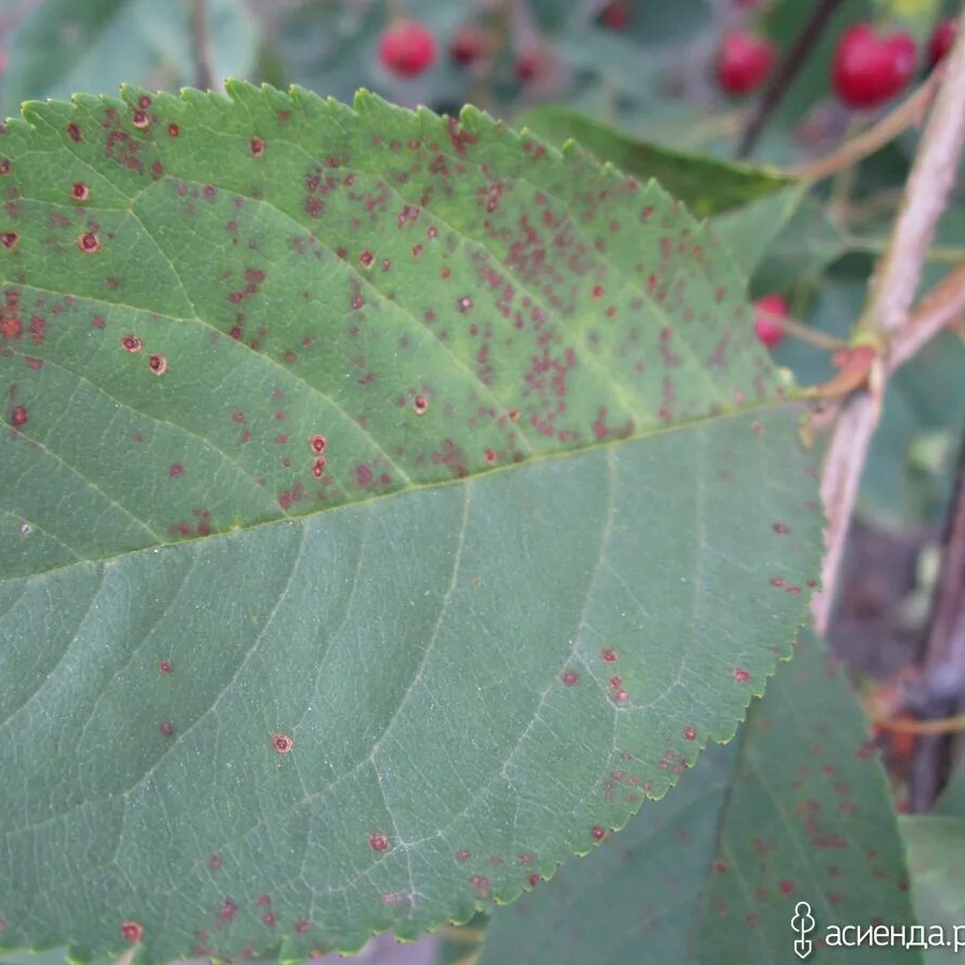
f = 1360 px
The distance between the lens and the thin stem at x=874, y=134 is 110 mm.
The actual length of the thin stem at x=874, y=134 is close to 13 mm.
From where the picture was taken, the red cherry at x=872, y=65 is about 171 mm away.
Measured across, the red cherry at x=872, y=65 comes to 12 mm.
